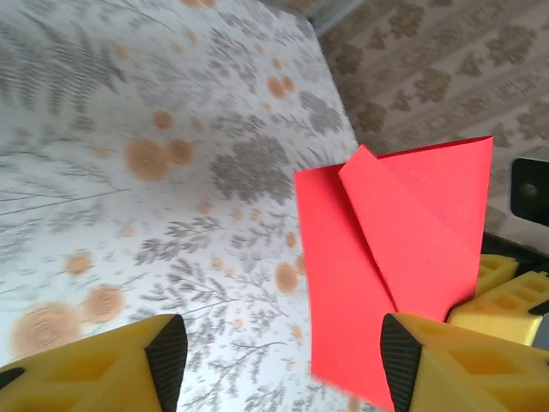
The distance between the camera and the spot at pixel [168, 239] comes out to 12.9 inches.
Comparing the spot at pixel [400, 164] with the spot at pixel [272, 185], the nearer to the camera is the spot at pixel [400, 164].
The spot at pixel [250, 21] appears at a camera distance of 21.6 inches.
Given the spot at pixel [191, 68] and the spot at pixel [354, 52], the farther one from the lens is the spot at pixel [354, 52].
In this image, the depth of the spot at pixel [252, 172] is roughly 17.5 inches.
